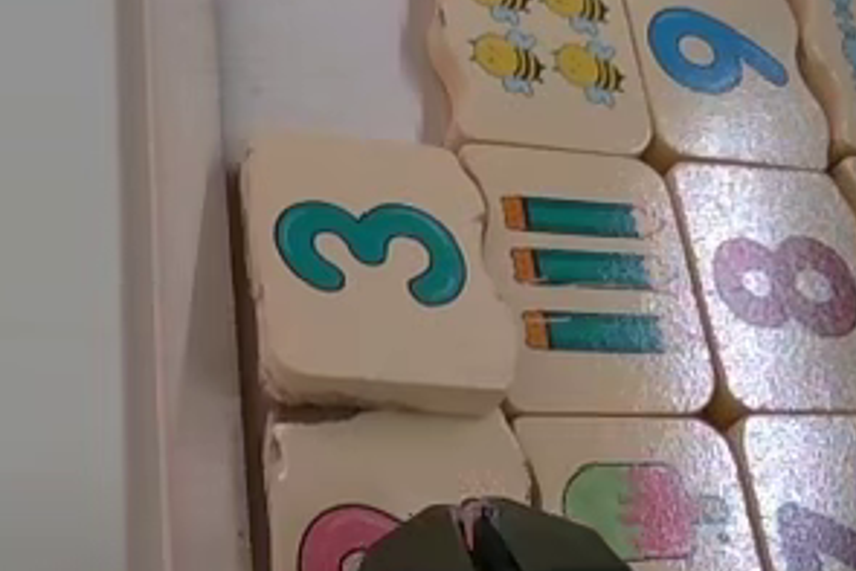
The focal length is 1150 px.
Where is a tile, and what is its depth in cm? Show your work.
Position in the image: (381, 308)
Endpoints: (248, 273), (486, 273)
Size in pixels = 486 - 248 = 238 px
True size ~ 2.7 cm
Distance = focal length * true size / size in pixels = 1150 * 2.7 / 238 = 13.0 cm
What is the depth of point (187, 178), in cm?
12.9
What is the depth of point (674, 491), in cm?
12.7
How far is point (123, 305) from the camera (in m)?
0.12
